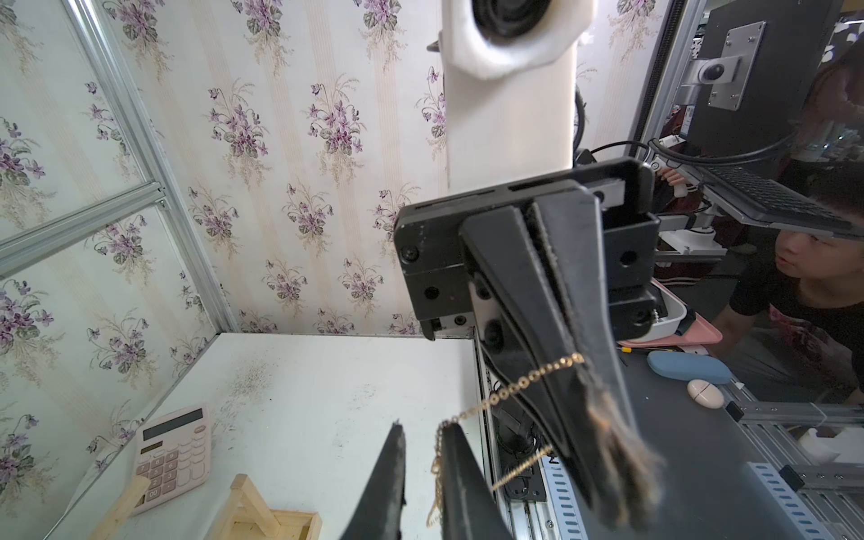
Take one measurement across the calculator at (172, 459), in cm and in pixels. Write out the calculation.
Actual size ≈ 13.3 cm
Endpoints: (134, 459), (209, 459)
Size in the image = 209 - 134 = 75 px
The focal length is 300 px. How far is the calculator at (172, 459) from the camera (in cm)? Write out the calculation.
Depth = focal length * actual size / size in the image = 300 * 13.3 / 75 = 53.2 cm
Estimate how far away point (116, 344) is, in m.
0.618
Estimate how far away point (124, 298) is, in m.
0.631
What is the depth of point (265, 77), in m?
0.599
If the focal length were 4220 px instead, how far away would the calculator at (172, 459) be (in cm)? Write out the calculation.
Depth = focal length * actual size / size in the image = 4220 * 13.3 / 75 = 748.3 cm
